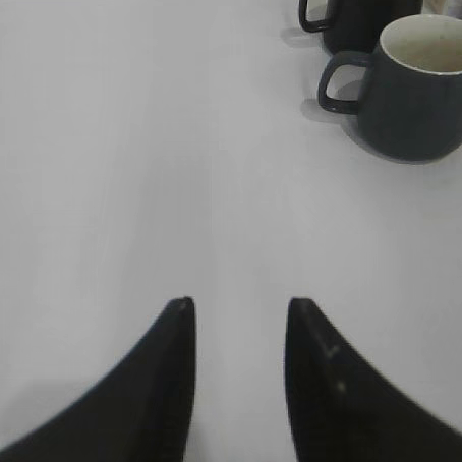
The Euclidean distance from the gripper fingertips to the cup at x=435, y=90 is 29 cm.
